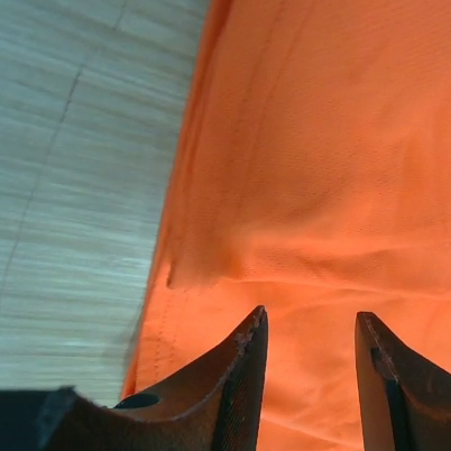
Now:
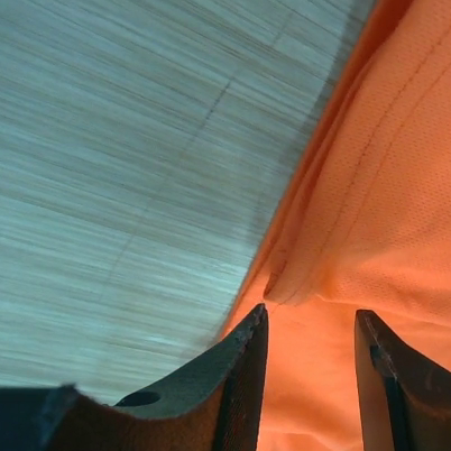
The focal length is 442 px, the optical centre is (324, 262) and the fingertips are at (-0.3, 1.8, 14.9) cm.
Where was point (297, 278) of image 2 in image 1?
[197, 263]
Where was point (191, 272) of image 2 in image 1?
[91, 270]
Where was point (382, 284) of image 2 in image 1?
[290, 257]
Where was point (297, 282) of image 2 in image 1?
[198, 267]
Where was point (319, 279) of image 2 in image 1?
[221, 261]
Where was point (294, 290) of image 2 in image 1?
[196, 275]
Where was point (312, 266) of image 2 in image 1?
[211, 249]
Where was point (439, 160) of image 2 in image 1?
[317, 128]
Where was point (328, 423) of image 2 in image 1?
[269, 399]
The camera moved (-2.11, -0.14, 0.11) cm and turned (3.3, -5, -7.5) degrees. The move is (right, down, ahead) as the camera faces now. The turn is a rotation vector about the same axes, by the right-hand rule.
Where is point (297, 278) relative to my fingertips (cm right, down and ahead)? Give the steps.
In image 1: (197, 263)
Lens distortion: small
With the camera's turn undone = (197, 263) rotated by (-3.3, 5, 7.5) degrees = (237, 274)
Parallax in x = 237 - 297 = -60 px
Pixels from centre = 237 - 324 = -87 px
Depth = (focal length × move right - pixels from centre × move ahead) / parallax = (442 × (-2.11) - (-87) × 0.11) / (-60) = (-932.62 - (-9.57)) / (-60) = -923.05 / (-60) = 15.4 cm
Right of the camera = (x - centre x) × depth / focal length = (297 - 324) × 15.4 / 442 = -0.9 cm
Down from the camera = (y - centre y) × depth / focal length = (278 - 262) × 15.4 / 442 = 0.6 cm
Offset = (right, down, depth) - fingertips = (-0.9, 0.6, 15.4) - (-0.3, 1.8, 14.9) = (-0.6, -1.2, 0.5) cm
Between the fingers? maybe
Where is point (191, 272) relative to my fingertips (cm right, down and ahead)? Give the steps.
In image 1: (91, 270)
Lens distortion: small
With the camera's turn undone = (91, 270) rotated by (-3.3, 5, 7.5) degrees = (137, 268)
Parallax in x = 137 - 191 = -54 px
Pixels from centre = 137 - 324 = -187 px
Depth = (focal length × move right - pixels from centre × move ahead) / parallax = (442 × (-2.11) - (-187) × 0.11) / (-54) = (-932.62 - (-20.57)) / (-54) = -912.05 / (-54) = 16.9 cm
Right of the camera = (x - centre x) × depth / focal length = (191 - 324) × 16.9 / 442 = -5.1 cm
Down from the camera = (y - centre y) × depth / focal length = (272 - 262) × 16.9 / 442 = 0.4 cm
Offset = (right, down, depth) - fingertips = (-5.1, 0.4, 16.9) - (-0.3, 1.8, 14.9) = (-4.8, -1.4, 2.0) cm
Between the fingers? no
